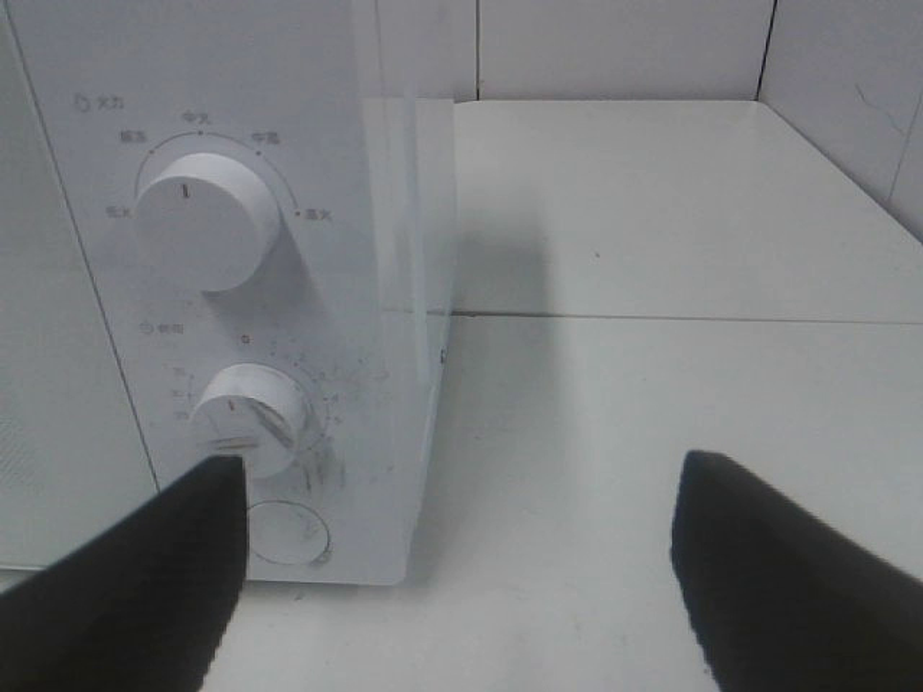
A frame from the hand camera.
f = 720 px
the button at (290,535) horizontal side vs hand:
left
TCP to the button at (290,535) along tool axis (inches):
5.4
